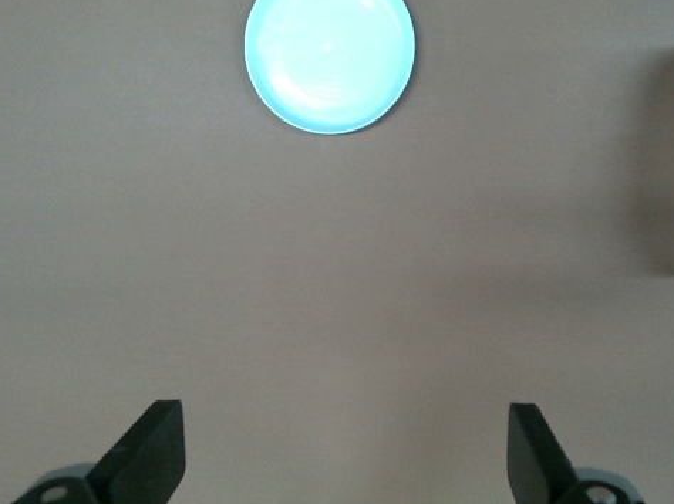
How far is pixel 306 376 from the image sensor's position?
2.265ft

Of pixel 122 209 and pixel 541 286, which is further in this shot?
pixel 122 209

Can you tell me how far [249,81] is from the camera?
62.4 cm

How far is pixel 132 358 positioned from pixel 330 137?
14.60 inches

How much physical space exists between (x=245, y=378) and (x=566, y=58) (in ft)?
1.747

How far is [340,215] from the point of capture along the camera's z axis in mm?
643

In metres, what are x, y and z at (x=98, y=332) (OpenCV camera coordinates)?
(-0.294, 0.100, 0.711)

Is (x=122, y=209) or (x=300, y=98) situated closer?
(x=300, y=98)

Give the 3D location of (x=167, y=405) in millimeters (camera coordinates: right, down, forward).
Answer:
(-45, 41, 152)

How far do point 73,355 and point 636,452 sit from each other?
0.711 meters

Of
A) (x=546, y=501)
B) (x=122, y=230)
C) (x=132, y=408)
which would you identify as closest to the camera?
(x=546, y=501)

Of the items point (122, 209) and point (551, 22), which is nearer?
point (551, 22)

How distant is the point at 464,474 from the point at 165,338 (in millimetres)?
409

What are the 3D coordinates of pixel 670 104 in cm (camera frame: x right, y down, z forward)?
(36.8, -16.3, 57.2)

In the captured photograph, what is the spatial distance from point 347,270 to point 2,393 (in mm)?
476

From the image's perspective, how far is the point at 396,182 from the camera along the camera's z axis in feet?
2.058

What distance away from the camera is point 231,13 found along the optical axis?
611 mm

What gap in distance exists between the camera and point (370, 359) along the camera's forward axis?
0.676 meters

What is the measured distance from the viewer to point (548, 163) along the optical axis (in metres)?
0.602

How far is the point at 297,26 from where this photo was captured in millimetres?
599

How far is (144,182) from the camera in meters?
0.663

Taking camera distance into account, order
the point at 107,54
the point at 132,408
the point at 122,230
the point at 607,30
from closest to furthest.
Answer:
the point at 607,30 < the point at 107,54 < the point at 122,230 < the point at 132,408

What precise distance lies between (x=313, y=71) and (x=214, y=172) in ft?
0.539
